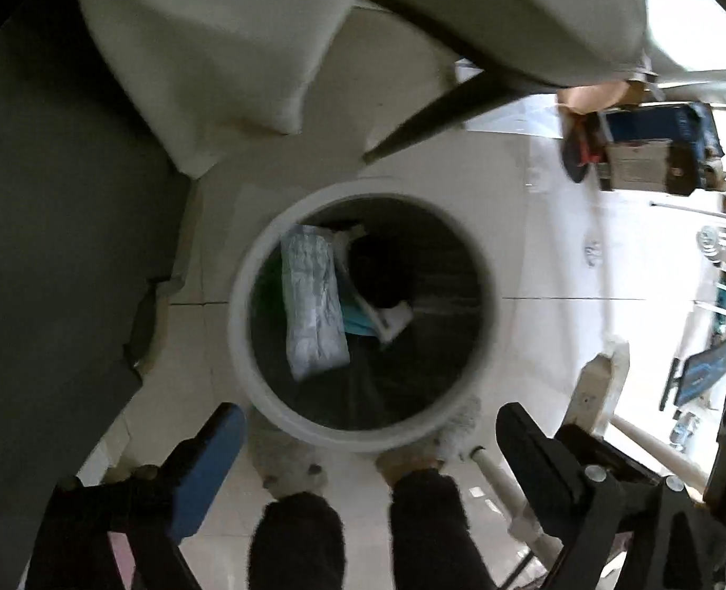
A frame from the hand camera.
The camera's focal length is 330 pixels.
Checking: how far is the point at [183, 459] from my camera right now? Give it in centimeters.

about 7.3 cm

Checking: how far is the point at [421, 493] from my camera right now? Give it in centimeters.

about 47.7 cm

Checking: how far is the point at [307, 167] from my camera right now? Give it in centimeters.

about 46.6 cm

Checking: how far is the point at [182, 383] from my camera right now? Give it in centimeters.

about 48.7 cm

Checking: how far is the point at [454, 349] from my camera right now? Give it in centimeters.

about 33.7 cm

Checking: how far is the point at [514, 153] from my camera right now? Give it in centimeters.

about 54.2 cm

